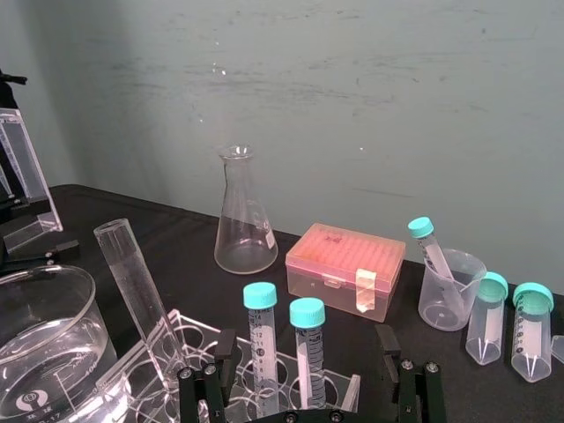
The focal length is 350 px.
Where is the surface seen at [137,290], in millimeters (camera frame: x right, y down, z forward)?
(-85, 44, 201)

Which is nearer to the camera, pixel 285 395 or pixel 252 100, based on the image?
pixel 285 395

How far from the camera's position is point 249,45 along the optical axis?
0.701 metres

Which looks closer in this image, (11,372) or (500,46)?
(11,372)

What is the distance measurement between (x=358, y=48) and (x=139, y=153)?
70.4 cm

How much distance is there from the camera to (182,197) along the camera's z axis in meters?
0.999

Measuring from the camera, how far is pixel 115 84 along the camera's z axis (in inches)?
37.10

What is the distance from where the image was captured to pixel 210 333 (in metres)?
0.354

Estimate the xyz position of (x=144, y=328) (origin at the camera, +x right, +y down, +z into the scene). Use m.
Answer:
(-0.086, 0.070, 0.212)

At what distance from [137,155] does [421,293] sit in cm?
92.7

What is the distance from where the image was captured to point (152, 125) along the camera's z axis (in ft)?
3.082

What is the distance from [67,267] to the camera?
0.854 ft

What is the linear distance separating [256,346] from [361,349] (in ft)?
0.432

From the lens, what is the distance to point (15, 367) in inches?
7.52

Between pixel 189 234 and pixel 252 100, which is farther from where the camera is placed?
pixel 252 100

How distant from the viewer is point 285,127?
73.4 cm

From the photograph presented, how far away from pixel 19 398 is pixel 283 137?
629 millimetres

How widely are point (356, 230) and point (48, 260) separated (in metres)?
0.563

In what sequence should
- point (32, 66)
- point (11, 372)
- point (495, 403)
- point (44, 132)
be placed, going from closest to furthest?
point (11, 372)
point (495, 403)
point (32, 66)
point (44, 132)

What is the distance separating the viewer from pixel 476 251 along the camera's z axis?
633mm

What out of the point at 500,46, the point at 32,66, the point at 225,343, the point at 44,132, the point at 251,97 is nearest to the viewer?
the point at 225,343

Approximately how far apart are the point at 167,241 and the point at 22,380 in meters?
0.327

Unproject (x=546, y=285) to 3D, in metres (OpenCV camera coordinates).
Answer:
(0.453, 0.122, 0.591)
